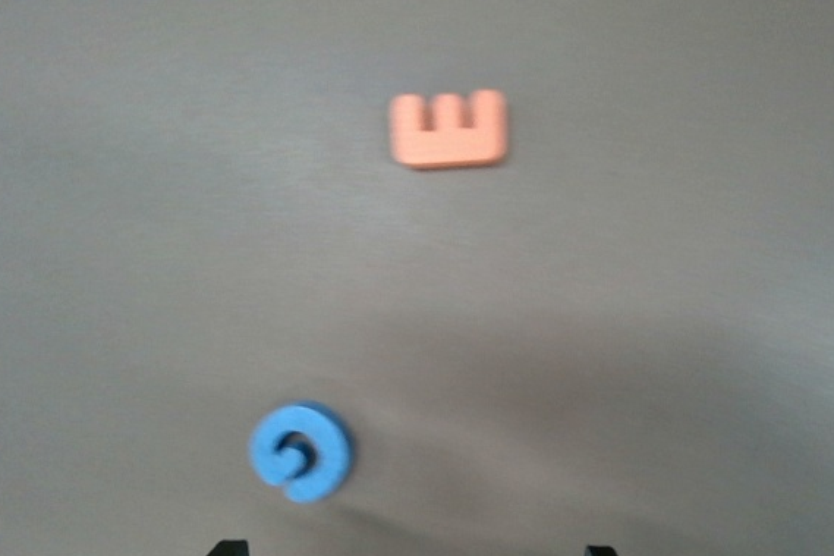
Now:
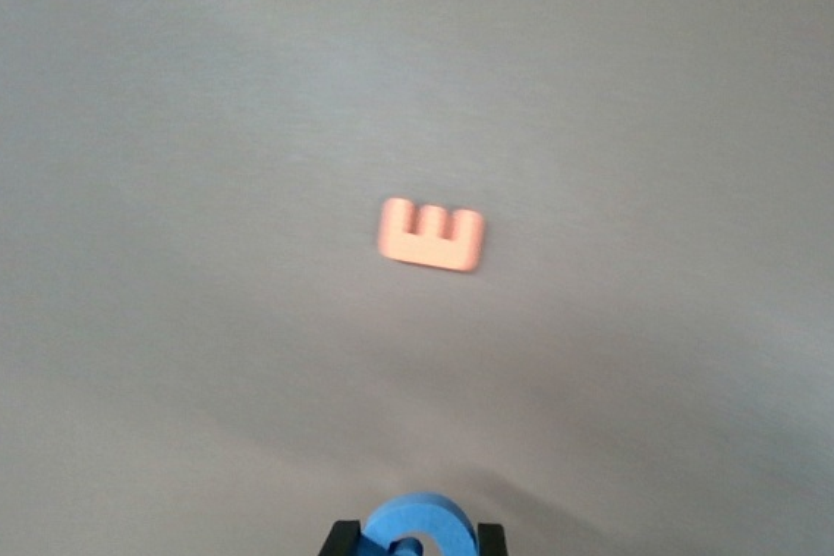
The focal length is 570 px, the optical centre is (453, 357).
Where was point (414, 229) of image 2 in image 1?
[428, 125]
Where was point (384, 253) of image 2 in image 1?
[397, 159]
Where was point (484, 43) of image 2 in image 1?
out of view
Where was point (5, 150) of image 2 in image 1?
out of view
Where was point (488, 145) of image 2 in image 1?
[494, 15]
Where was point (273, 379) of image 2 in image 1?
[297, 333]
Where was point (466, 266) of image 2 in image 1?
[494, 155]
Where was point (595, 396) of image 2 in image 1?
[666, 276]
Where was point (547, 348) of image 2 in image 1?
[602, 232]
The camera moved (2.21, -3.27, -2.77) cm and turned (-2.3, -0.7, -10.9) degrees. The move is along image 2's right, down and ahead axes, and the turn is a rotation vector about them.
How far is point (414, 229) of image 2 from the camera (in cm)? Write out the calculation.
Same point in image 1: (428, 125)
Lens distortion: small
Without the rotation = (428, 125) rotated by (2.3, 0.7, 10.9) degrees = (482, 98)
Shift in y = 98 − 229 = -131 px
Pixels from centre = 98 − 357 = -259 px
Depth = (focal length × move down − pixels from centre × move ahead) ÷ shift = (570 × (-3.27) − (-259) × (-2.77)) ÷ (-131) = (-1863.9 − 717.43) ÷ (-131) = -2581.33 ÷ (-131) = 19.7 cm
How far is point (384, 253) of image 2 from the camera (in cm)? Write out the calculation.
Same point in image 1: (397, 159)
Lens distortion: small
Without the rotation = (397, 159) rotated by (2.3, 0.7, 10.9) degrees = (444, 127)
Shift in y = 127 − 253 = -126 px
Pixels from centre = 127 − 357 = -230 px
Depth = (focal length × move down − pixels from centre × move ahead) ÷ shift = (570 × (-3.27) − (-230) × (-2.77)) ÷ (-126) = (-1863.9 − 637.1) ÷ (-126) = -2501 ÷ (-126) = 19.8 cm
